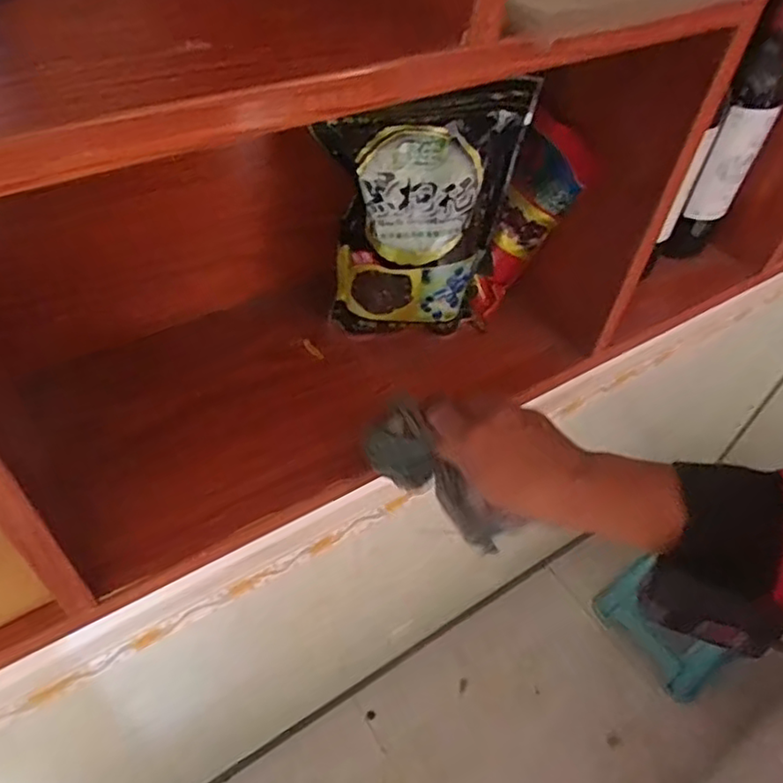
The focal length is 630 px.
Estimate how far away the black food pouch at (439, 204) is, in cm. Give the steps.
Endpoints: (445, 93), (444, 334)
Actual size ≈ 20.6 cm
Size in pixels = √((445 − 444)² + (334 − 93)²) = 241 px
Depth = focal length × actual size ÷ size in pixels = 630 × 20.6 ÷ 241 = 53.9 cm
